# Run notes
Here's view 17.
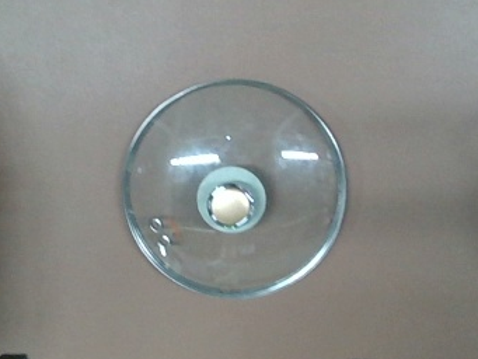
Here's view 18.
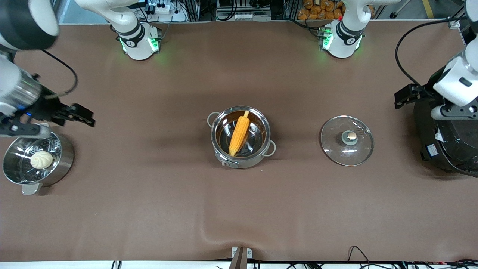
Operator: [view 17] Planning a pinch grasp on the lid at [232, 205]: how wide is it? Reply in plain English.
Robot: The physical width of the lid at [232, 205] comes out to 9.5 inches.
